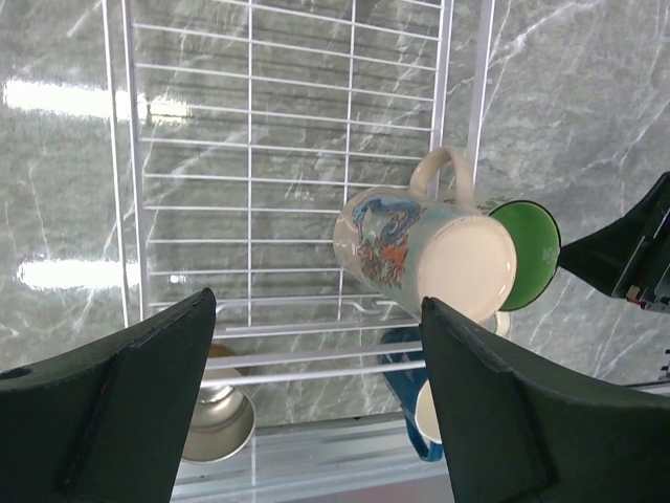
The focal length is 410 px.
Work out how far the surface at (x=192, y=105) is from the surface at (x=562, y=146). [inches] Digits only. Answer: 16.4
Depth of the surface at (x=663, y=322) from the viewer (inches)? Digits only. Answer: 24.2
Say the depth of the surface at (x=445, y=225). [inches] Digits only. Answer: 9.6
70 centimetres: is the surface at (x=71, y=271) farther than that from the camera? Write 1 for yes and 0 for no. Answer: 0
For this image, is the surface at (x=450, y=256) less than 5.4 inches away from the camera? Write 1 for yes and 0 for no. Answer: 0
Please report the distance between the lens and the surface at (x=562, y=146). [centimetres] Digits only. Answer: 48.5
